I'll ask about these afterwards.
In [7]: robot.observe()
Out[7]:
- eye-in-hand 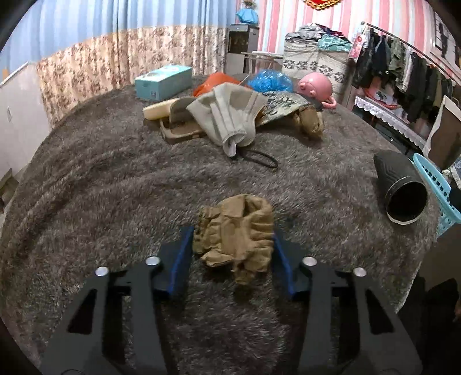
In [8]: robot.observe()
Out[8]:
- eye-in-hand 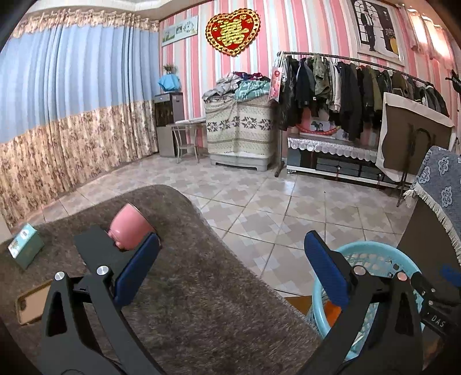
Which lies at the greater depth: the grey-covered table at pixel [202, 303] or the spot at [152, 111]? spot at [152, 111]
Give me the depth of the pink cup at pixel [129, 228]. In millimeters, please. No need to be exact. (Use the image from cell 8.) 258
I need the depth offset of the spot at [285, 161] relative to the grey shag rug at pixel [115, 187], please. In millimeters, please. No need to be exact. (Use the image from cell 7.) 43
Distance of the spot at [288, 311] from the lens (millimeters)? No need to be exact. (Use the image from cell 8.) 180
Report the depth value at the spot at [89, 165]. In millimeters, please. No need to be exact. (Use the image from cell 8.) 1844
